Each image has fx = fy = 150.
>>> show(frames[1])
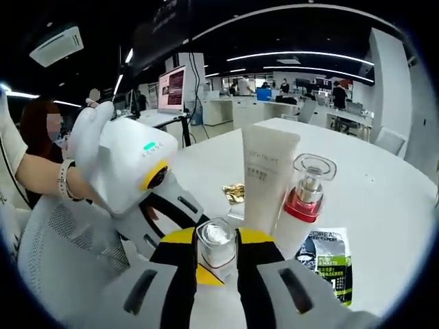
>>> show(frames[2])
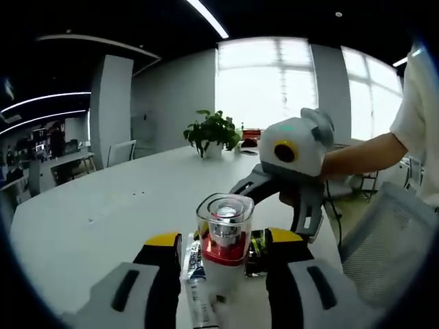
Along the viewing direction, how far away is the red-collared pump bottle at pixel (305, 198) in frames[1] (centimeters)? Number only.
10.7
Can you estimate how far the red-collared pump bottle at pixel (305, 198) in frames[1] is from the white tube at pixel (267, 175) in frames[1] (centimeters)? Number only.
4.3
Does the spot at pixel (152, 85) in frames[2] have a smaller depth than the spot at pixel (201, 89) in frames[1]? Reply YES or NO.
YES
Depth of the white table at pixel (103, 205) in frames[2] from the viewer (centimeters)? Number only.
33.7
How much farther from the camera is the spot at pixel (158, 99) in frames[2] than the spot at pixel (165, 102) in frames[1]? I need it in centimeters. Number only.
200.2
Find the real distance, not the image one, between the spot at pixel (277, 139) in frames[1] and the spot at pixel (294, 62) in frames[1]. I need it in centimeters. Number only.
565.1
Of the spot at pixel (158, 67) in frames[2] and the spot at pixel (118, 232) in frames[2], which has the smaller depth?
spot at pixel (118, 232) in frames[2]
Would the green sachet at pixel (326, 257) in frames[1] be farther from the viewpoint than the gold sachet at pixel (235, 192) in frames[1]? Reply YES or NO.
NO
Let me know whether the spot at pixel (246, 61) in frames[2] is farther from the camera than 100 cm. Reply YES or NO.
YES
